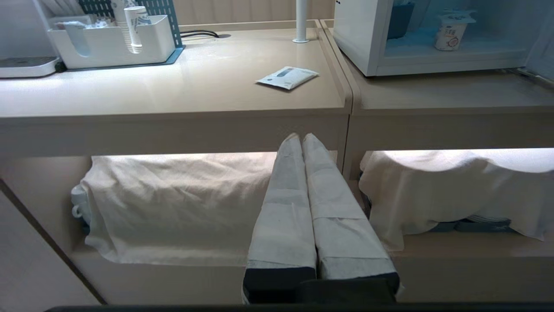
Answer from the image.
Of the spot at pixel (101, 199) and the spot at pixel (417, 39), which lies nearer to the camera?
In the comparison between the spot at pixel (101, 199) and the spot at pixel (417, 39), the closer to the camera is the spot at pixel (417, 39).
I want to know how far the spot at pixel (186, 247) is from the camera. Roughly is fine.
The depth of the spot at pixel (186, 247) is 89 centimeters.
Find the distance between the spot at pixel (500, 168) and the camera. Roughly is fine.
Along the camera's viewing axis, the spot at pixel (500, 168) is 75 centimeters out.
Report the depth value at the spot at pixel (385, 212). Roughly is fine.
The estimated depth of the spot at pixel (385, 212) from the camera is 86 centimeters.
Quick one: the spot at pixel (176, 177) or the spot at pixel (196, 132), which is farther out from the camera?
Of the spot at pixel (196, 132) and the spot at pixel (176, 177), the one sitting further away is the spot at pixel (176, 177).
what is distance between the spot at pixel (417, 39) and the spot at pixel (500, 168)
Roughly is fine.
A string stretched from the spot at pixel (417, 39) to the spot at pixel (500, 168) would measure 42 centimeters.
